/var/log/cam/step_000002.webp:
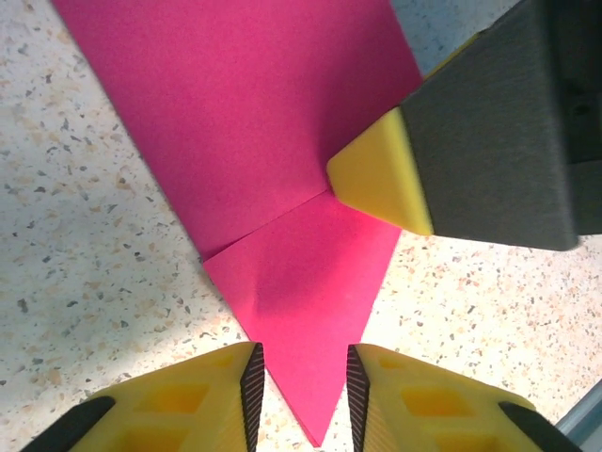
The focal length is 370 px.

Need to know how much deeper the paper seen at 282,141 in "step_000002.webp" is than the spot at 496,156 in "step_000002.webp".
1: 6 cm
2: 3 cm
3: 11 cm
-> 1
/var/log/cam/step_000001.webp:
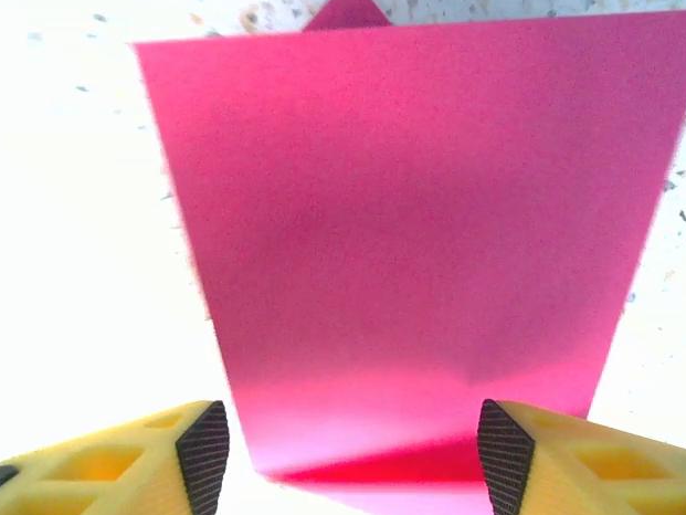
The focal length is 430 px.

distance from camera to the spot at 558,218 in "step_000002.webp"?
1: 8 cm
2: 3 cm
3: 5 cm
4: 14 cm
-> 1
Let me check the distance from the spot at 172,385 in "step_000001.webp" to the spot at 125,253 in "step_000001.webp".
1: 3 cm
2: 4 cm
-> 2
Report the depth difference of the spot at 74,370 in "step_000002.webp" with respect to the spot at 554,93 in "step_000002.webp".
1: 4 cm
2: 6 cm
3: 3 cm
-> 1
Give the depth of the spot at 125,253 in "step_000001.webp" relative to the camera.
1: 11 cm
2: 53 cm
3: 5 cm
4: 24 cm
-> 1
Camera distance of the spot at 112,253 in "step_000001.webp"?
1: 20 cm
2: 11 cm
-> 2
